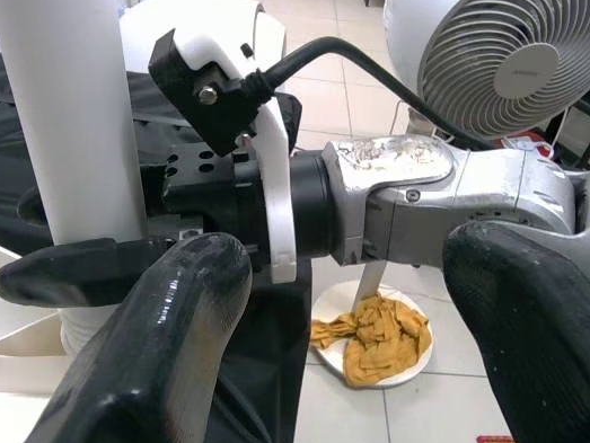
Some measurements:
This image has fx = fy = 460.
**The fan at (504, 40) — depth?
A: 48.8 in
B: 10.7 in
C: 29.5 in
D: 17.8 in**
D

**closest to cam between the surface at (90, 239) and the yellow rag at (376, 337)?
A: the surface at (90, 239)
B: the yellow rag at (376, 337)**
A

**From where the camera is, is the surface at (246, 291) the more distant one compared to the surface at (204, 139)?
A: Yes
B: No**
B

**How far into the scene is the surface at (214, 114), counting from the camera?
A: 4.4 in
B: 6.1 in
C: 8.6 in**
B

